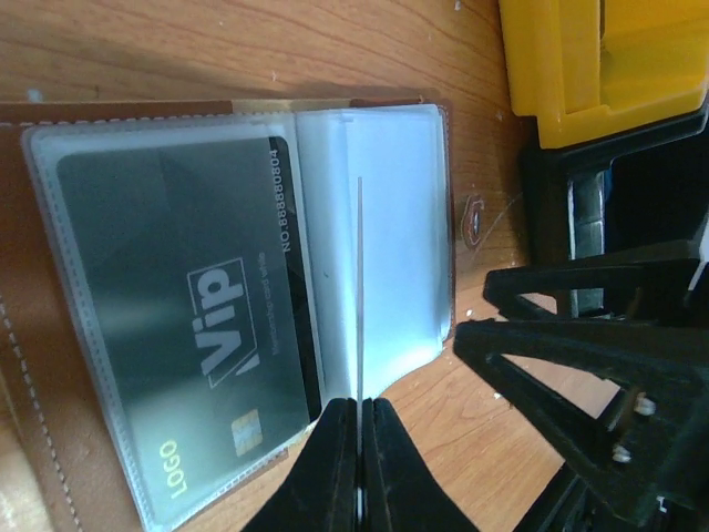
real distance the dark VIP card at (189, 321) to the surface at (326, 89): 8.1 cm.
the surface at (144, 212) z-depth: 8.8 cm.
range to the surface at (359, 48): 14.2 cm.
